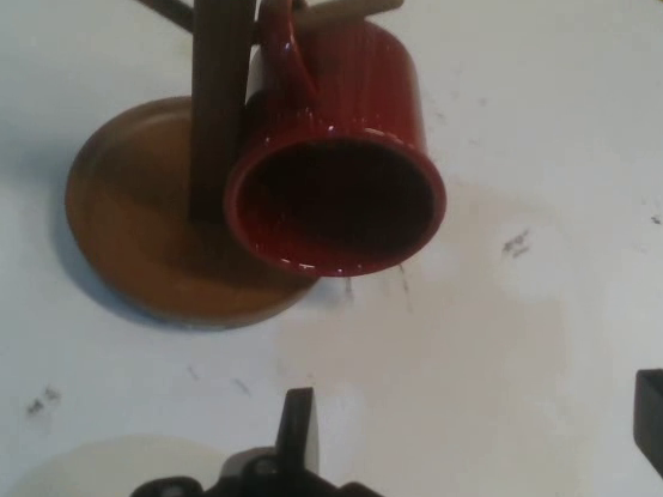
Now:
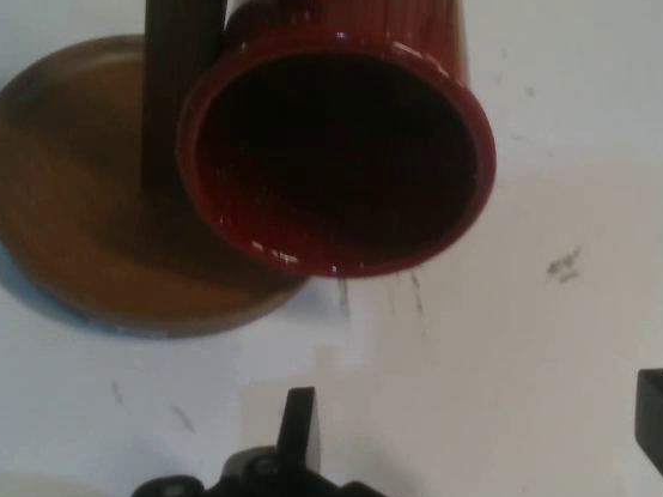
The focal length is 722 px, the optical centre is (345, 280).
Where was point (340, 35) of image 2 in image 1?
[331, 128]
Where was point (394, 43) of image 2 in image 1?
[366, 129]
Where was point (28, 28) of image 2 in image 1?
[83, 95]
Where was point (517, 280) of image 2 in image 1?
[480, 260]
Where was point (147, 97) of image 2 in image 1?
[195, 161]
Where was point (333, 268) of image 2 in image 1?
[339, 270]
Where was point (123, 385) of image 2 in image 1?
[196, 366]
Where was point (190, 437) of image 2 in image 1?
[248, 399]
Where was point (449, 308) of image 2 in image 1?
[428, 287]
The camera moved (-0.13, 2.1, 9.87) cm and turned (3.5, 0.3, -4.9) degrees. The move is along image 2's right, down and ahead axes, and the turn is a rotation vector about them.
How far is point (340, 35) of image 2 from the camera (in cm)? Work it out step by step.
Same point in image 1: (331, 128)
Lens distortion: small
Corrected for the turn = (331, 128) rotated by (-3.5, -0.3, 4.9) degrees = (338, 173)
Disparity in y = 173 - 35 = 138 px
Pixels from centre = 173 - 280 = -107 px
Depth = (focal length * move down - pixels from centre * move ahead) / disparity = (722 * 2.1 - (-107) * 9.87) / 138 = (1516.2 - (-1056.09)) / 138 = 2572.29 / 138 = 18.6 cm
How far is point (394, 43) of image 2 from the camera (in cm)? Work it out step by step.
Same point in image 1: (366, 129)
Lens distortion: small
Corrected for the turn = (366, 129) rotated by (-3.5, -0.3, 4.9) degrees = (373, 177)
Disparity in y = 177 - 43 = 134 px
Pixels from centre = 177 - 280 = -103 px
Depth = (focal length * move down - pixels from centre * move ahead) / disparity = (722 * 2.1 - (-103) * 9.87) / 134 = (1516.2 - (-1016.61)) / 134 = 2532.81 / 134 = 18.9 cm
